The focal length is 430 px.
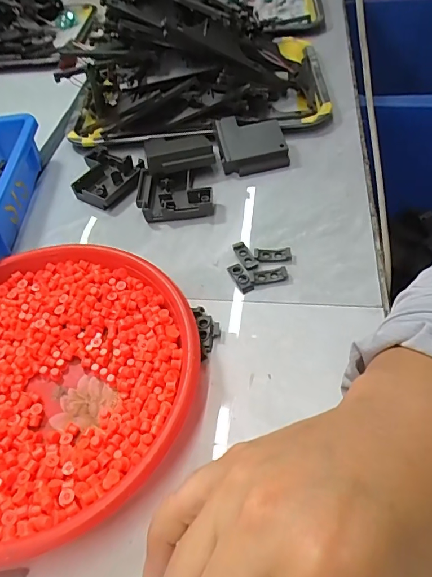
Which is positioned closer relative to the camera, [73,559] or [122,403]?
[73,559]

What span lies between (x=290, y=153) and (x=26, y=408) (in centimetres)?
39.5

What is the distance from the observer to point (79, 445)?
0.30 m

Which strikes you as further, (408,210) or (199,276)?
(408,210)

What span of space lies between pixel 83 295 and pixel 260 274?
16.2 centimetres

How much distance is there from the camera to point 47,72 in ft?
2.46

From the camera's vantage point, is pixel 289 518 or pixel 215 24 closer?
pixel 289 518

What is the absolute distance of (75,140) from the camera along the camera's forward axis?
0.56m

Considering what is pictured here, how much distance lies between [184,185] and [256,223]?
0.11 meters

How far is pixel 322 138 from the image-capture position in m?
0.53

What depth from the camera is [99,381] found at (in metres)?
0.34

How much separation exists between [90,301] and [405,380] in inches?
10.87

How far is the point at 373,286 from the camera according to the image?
383 millimetres

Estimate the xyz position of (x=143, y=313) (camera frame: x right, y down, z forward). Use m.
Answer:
(-0.062, 0.022, 0.366)

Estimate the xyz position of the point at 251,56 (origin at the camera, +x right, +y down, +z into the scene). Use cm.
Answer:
(4.5, -28.8, 53.0)

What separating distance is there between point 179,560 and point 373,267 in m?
0.32

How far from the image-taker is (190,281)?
0.41m

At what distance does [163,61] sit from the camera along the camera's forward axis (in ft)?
1.76

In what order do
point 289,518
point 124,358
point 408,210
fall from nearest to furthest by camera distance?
1. point 289,518
2. point 124,358
3. point 408,210

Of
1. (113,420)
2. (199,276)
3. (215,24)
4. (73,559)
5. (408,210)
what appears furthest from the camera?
(408,210)

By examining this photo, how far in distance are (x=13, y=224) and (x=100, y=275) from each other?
0.15 meters

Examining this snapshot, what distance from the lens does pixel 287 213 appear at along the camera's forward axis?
1.479 feet

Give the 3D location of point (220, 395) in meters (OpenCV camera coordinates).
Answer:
(0.004, 0.082, 0.328)
